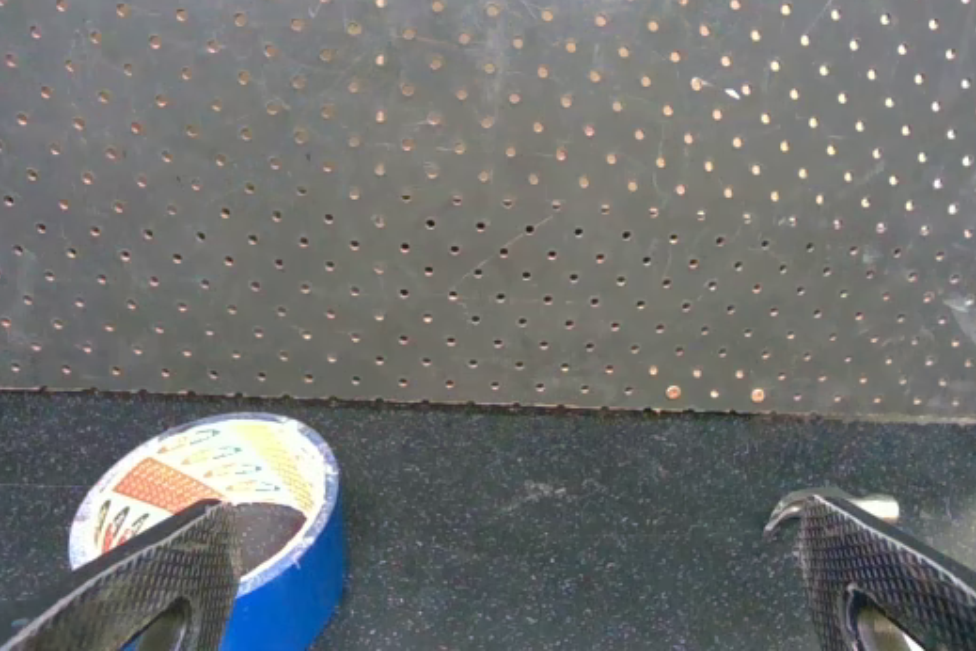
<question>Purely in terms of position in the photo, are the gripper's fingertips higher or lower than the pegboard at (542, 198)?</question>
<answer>Lower.</answer>
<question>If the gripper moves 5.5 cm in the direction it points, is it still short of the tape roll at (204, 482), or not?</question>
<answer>Yes.</answer>
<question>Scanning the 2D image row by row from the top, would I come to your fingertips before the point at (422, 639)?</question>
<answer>Yes.</answer>
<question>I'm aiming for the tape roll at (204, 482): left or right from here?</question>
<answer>Left.</answer>
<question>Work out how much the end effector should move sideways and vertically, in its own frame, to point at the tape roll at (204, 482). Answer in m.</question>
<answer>Left 0.137 m; down 0.112 m.</answer>
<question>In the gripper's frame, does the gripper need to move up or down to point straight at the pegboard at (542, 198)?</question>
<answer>Down.</answer>
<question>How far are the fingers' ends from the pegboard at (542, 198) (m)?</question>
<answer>About 0.233 m.</answer>
